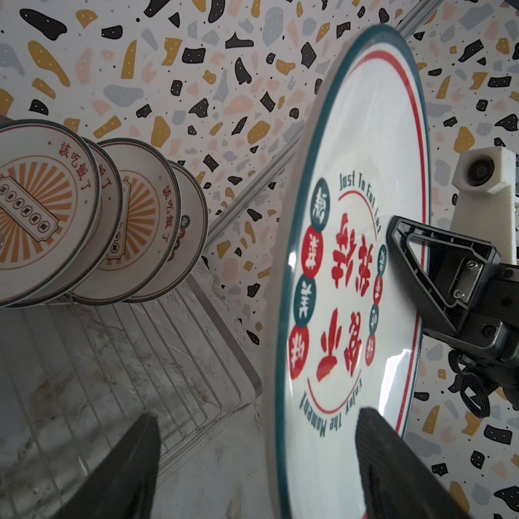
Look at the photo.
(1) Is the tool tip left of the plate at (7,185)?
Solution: no
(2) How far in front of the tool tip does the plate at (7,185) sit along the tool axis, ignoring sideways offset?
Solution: ~22.9 cm
